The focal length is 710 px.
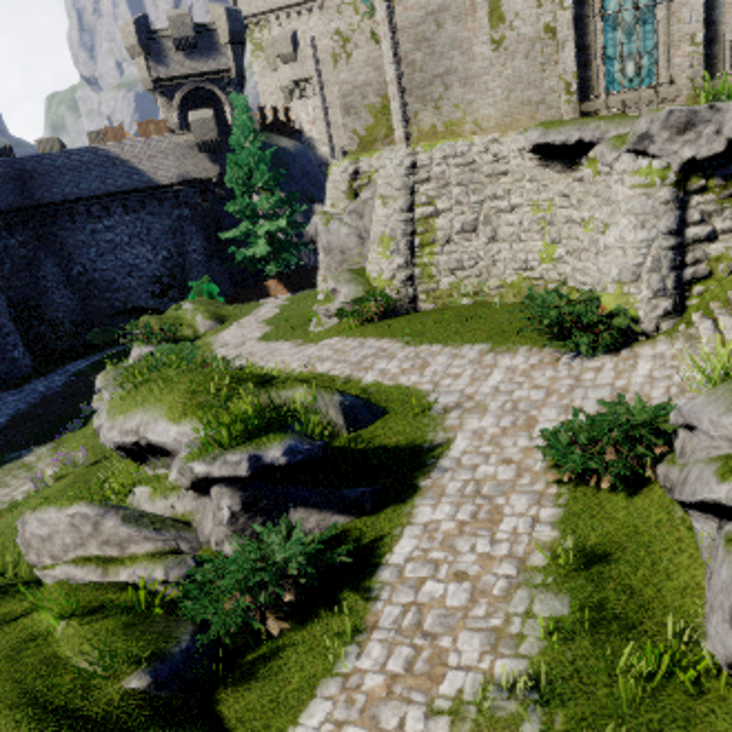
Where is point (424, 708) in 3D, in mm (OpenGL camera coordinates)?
(576, -3307, -6559)

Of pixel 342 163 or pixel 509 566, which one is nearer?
pixel 509 566

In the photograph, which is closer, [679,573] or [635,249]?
[679,573]

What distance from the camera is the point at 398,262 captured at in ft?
68.5

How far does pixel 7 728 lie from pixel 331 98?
186ft

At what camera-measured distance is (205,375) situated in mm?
13324

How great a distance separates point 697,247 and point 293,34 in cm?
4991

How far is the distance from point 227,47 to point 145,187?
10.2 meters

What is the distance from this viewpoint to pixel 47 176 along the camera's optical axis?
41.6 m

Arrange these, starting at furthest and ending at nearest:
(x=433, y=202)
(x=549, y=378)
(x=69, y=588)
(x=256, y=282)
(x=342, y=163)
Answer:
(x=256, y=282)
(x=342, y=163)
(x=433, y=202)
(x=549, y=378)
(x=69, y=588)

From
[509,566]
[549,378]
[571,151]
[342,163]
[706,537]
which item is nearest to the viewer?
[706,537]

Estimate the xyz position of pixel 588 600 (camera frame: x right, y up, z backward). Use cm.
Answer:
(248, -260, -753)

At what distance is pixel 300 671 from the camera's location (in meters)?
7.40

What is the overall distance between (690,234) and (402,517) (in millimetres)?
8783

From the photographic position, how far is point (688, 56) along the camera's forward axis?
17.3 metres

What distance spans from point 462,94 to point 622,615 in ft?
53.4

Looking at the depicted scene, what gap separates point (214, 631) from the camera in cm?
769

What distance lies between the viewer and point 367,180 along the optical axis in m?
24.4

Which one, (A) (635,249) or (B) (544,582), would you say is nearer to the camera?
(B) (544,582)

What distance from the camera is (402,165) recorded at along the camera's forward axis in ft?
67.7

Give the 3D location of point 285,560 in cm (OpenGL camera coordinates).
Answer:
(-95, -233, -838)

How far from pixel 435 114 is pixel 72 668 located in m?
17.6

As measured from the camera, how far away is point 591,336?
46.2 feet
